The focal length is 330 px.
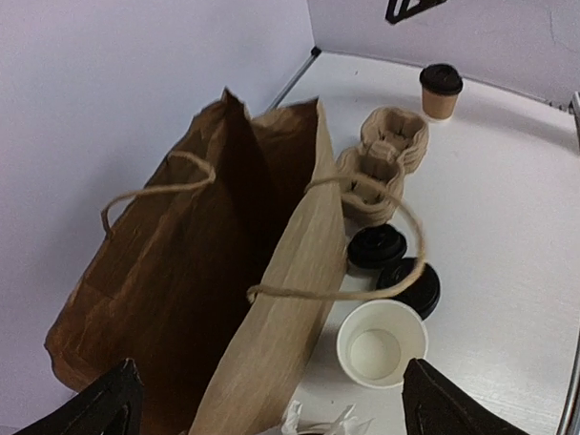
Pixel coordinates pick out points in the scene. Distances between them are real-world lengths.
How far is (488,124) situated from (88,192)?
2.480ft

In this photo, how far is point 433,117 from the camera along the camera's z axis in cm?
61.2

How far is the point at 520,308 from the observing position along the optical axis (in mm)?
390

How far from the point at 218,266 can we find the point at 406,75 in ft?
2.17

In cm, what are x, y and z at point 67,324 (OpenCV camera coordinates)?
(-14.9, 7.3, 17.4)

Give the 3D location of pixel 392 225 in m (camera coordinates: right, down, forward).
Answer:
(0.152, 0.012, 0.466)

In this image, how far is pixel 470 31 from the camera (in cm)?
61.1

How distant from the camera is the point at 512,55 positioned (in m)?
0.60

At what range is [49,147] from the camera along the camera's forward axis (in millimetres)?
326

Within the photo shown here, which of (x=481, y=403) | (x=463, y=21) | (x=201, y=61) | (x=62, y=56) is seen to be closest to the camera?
(x=62, y=56)

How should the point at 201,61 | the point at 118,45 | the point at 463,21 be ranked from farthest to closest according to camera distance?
the point at 463,21 → the point at 201,61 → the point at 118,45

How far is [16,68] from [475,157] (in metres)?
0.73

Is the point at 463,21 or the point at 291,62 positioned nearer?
the point at 463,21

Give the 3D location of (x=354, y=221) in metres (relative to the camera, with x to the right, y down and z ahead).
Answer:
(0.102, 0.007, 0.509)

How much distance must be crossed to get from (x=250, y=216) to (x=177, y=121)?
278 mm

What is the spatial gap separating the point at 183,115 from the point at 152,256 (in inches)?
14.12

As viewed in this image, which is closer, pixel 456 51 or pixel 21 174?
pixel 21 174

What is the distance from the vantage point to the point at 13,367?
0.33 metres

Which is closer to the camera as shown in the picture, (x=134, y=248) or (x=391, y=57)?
(x=134, y=248)

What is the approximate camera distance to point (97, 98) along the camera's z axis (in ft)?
1.21

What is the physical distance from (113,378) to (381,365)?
343 millimetres

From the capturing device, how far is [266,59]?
68.5cm

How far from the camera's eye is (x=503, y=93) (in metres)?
0.63
